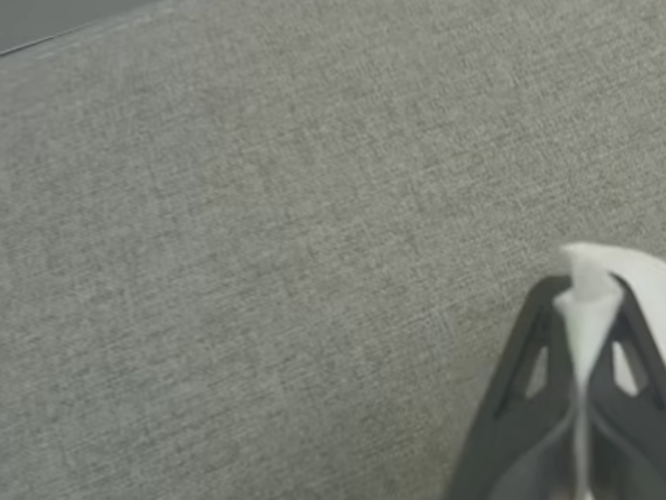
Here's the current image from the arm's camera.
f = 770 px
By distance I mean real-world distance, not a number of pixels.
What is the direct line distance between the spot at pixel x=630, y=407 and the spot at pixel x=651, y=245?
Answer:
~88 millimetres.
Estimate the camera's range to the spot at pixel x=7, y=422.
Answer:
~171 millimetres.
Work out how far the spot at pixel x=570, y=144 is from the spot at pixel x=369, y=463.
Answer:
~82 millimetres.
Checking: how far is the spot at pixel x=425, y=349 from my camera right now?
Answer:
~158 millimetres.
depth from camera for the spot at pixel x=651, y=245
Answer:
~155 millimetres.
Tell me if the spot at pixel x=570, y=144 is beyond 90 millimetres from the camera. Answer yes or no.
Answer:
Yes.
